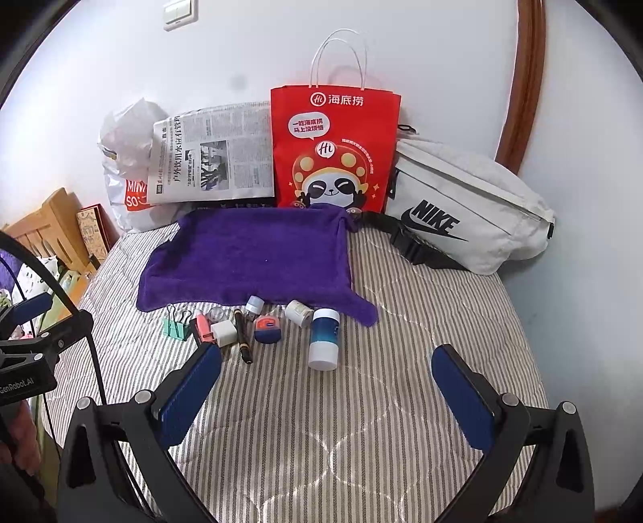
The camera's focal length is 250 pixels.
The distance from the camera to the point at (194, 149) is 0.407 m.
Straight-line distance, the point at (233, 257) to the point at (328, 156): 0.257 m.
From the viewpoint of this photo, the point at (271, 168) is 0.443 m away.
The distance from the point at (271, 168) to the point at (125, 229) is 0.421 m.
Seen from the camera, the point at (125, 229) lies at a depth of 0.476 m.
Measured from the camera, the point at (262, 251) is 0.438 m away.
The camera sees the point at (233, 257) at a depth of 0.427 m.
